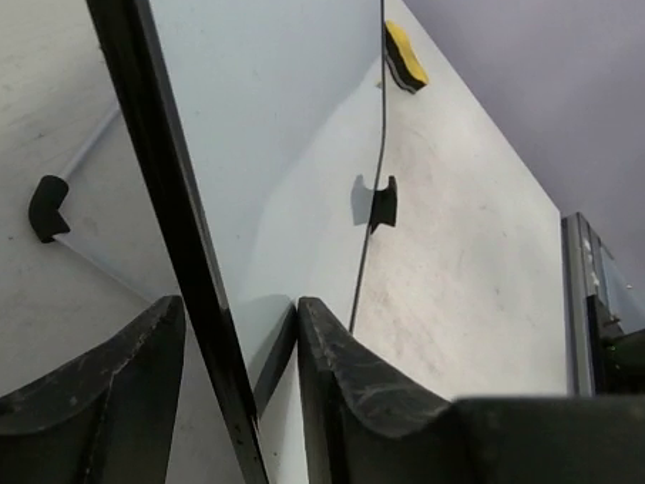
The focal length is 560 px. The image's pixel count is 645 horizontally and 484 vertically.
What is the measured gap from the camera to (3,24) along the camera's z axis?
0.722ft

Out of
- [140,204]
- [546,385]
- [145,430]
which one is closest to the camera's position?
[145,430]

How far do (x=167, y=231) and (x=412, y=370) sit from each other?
27.0 centimetres

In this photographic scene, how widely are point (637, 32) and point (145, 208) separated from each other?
0.701 metres

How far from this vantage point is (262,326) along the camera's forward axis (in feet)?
0.405

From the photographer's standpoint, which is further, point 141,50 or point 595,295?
point 595,295

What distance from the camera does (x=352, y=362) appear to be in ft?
0.321

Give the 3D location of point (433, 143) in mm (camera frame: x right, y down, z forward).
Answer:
(104, -94, 545)

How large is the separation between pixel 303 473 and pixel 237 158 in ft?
0.354

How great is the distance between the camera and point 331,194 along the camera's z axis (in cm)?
20.8

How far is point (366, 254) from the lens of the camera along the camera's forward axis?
35.6 cm

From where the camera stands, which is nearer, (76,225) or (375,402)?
(375,402)

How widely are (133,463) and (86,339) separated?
0.347 ft

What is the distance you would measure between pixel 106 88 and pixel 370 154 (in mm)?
148

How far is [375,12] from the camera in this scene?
1.035ft

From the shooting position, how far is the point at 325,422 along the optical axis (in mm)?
83

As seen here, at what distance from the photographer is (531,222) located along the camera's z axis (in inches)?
26.24

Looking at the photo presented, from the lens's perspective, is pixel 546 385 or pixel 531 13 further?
pixel 531 13

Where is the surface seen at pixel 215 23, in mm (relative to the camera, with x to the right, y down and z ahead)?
(-18, -36, 90)

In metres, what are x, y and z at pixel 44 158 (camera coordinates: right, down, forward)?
(-0.108, -0.032, 0.206)

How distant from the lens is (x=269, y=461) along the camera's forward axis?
132 millimetres

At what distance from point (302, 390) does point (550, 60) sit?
2.435 ft

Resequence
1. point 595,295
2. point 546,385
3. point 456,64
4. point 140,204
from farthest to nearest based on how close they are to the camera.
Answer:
point 456,64
point 595,295
point 546,385
point 140,204
